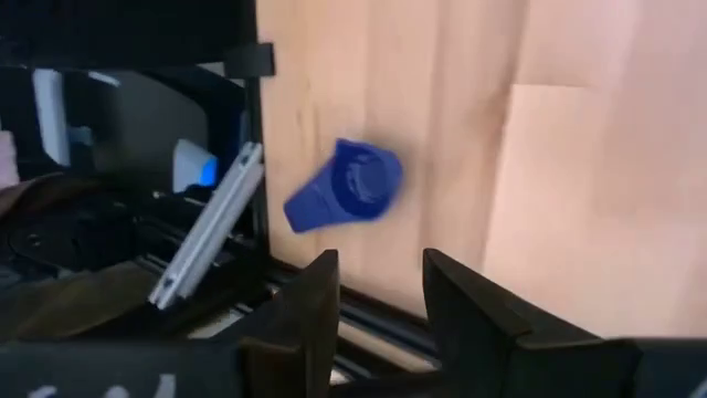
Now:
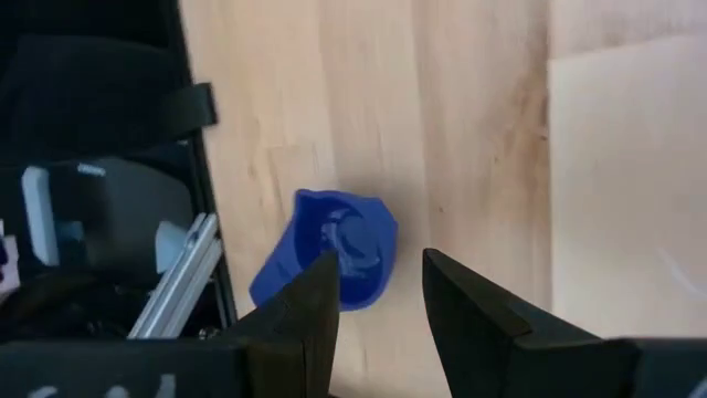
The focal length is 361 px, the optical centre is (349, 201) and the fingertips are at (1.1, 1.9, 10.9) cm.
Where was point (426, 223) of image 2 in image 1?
[420, 171]
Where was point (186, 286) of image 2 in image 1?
[232, 202]
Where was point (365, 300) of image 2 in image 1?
[371, 218]
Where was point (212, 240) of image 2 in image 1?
[257, 164]
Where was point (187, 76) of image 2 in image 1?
[253, 33]
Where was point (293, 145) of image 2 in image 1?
[335, 104]
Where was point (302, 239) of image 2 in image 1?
[335, 173]
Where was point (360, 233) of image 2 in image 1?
[376, 173]
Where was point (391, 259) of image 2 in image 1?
[395, 193]
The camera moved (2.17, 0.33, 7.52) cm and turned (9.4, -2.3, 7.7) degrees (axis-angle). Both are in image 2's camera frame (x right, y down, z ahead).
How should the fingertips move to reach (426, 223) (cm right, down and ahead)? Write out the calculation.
Same point in image 1: (420, 171)
Lens distortion: small
Corrected for the turn = (420, 171) rotated by (-9.4, 2.3, -7.7) degrees = (434, 220)
Parallax in x = 434 − 426 = 8 px, too small to triangulate
Depth by eye ≈ 14.5 cm
Right of the camera = (x − centre x) × depth / focal length = (426 − 349) × 14.5 / 361 = 3.1 cm
Down from the camera = (y − centre y) × depth / focal length = (223 − 201) × 14.5 / 361 = 0.9 cm
Offset = (right, down, depth) − fingertips = (3.1, 0.9, 14.5) − (1.1, 1.9, 10.9) = (2.0, -1.0, 3.6) cm
Between the fingers? no
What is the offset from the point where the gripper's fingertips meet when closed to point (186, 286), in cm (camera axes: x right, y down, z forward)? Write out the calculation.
Same point in image 1: (232, 202)
Lens distortion: small
Corrected for the turn = (232, 202) rotated by (-9.4, 2.3, -7.7) degrees = (251, 276)
Parallax in x = 251 − 186 = 65 px
Pixels from centre = 251 − 349 = -98 px
Depth = (focal length × move right − pixels from centre × move ahead) / parallax = (361 × 2.17 − (-98) × 7.52) / 65 = (783.37 − (-736.96)) / 65 = 1520.33 / 65 = 23.4 cm
Right of the camera ≈ -10.7 cm
Down from the camera ≈ 5.6 cm
Offset = (right, down, depth) − fingertips = (-10.7, 5.6, 23.4) − (1.1, 1.9, 10.9) = (-11.8, 3.7, 12.5) cm
Between the fingers? no
